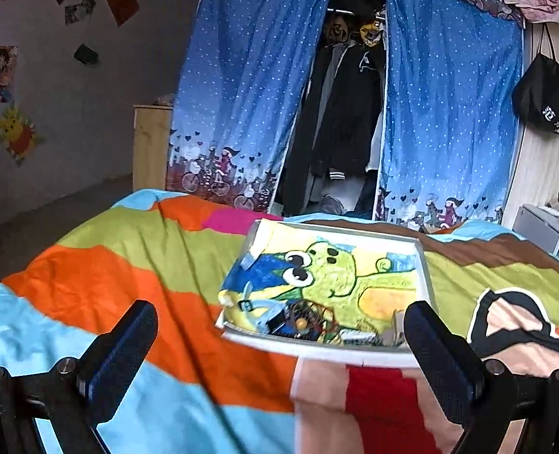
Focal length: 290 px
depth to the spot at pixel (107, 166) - 215.7 centimetres
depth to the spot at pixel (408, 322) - 10.4 centimetres
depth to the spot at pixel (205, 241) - 63.9 centimetres
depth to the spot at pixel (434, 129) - 107.1 centimetres
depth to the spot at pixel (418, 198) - 118.3 centimetres
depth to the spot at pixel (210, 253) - 60.4 centimetres
